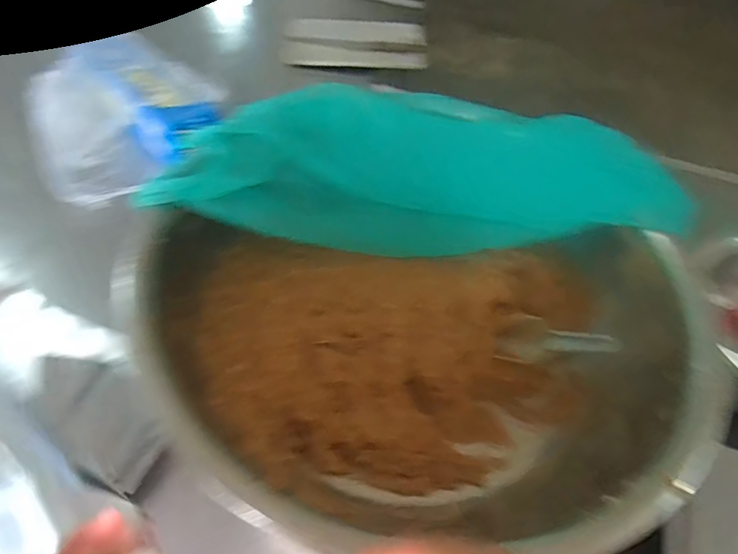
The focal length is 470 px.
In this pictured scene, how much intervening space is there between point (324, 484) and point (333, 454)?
35 mm

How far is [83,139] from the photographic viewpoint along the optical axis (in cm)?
84.0

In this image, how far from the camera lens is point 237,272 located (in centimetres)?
64.7

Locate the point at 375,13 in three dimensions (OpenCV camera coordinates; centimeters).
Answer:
(2.1, -87.2, 155.0)

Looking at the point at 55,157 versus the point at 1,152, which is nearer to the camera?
the point at 55,157

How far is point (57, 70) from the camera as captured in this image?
0.87 meters

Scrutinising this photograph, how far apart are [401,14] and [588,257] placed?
1175 millimetres

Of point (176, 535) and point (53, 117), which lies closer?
point (176, 535)

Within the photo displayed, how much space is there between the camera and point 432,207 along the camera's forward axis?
2.427 feet

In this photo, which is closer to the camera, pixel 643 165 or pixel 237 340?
pixel 237 340

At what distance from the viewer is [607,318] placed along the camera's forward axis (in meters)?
0.65

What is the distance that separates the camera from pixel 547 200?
0.70 metres

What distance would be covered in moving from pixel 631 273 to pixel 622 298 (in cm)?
3.6

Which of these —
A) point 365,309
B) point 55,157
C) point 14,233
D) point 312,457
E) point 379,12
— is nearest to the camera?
point 312,457

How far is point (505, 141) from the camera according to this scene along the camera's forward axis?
0.69 meters

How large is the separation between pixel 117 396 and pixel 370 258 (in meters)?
0.38

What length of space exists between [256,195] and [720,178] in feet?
3.52

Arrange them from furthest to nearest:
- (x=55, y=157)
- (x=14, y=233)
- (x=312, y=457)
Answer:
(x=14, y=233) > (x=55, y=157) > (x=312, y=457)

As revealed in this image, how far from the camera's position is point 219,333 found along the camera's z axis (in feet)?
1.96

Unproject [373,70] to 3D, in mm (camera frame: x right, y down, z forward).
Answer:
(13, -571, 1290)

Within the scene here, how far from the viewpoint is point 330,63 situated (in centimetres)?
127.3

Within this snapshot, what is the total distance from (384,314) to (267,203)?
0.23 metres

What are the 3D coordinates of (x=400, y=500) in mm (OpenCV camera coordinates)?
(36, 257, 538)
